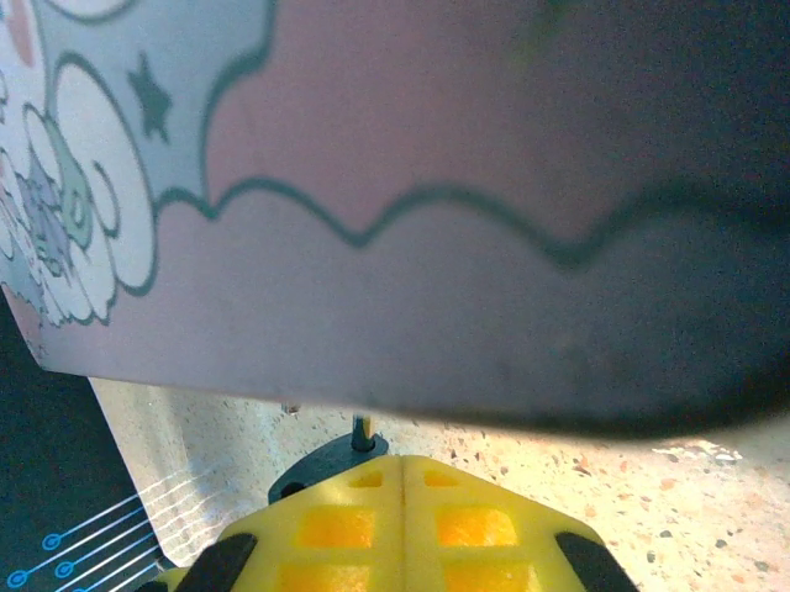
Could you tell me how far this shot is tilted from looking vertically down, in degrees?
49 deg
